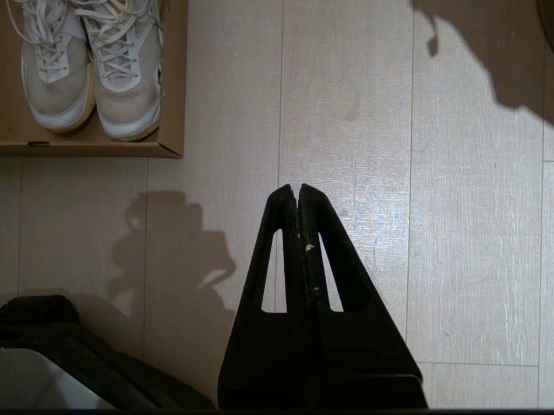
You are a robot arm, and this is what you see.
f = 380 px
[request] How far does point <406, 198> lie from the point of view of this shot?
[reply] 587 millimeters or so.
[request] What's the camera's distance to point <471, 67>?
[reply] Looks like 587 millimeters.
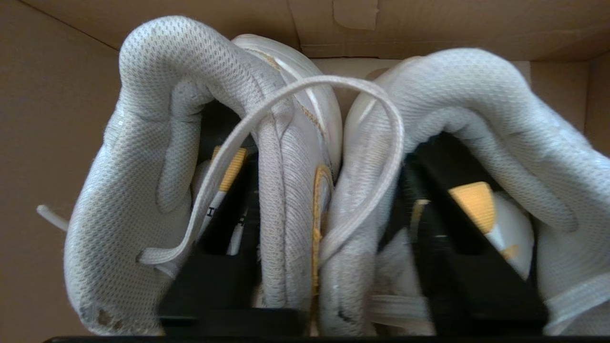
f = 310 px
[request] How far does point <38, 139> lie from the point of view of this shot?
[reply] 182 millimeters or so.
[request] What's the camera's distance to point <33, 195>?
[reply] Looks like 180 millimeters.
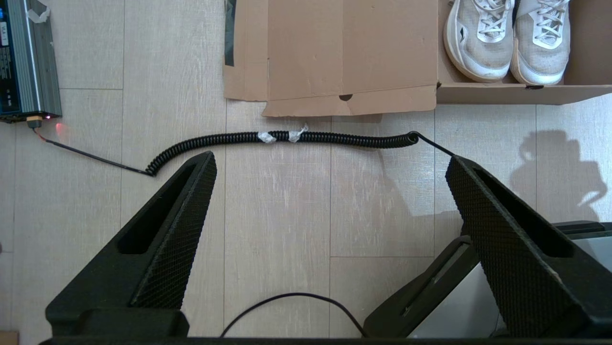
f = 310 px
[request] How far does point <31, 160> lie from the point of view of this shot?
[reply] 619 millimeters or so.
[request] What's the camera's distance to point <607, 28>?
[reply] Looks like 544 millimeters.
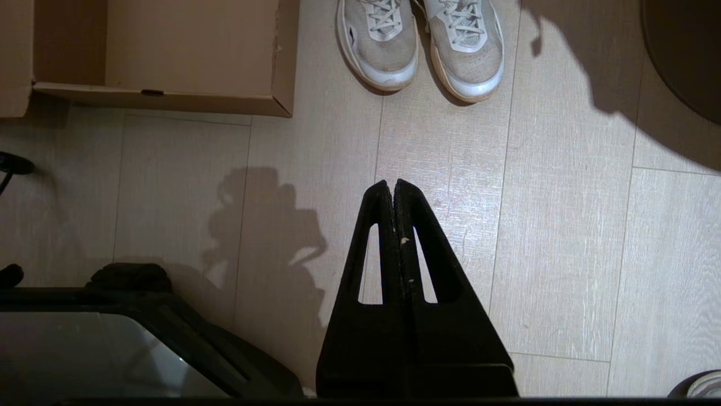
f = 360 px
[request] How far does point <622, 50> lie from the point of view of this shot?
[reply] 570 millimeters or so.
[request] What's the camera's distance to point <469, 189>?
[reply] Looks like 580 millimeters.
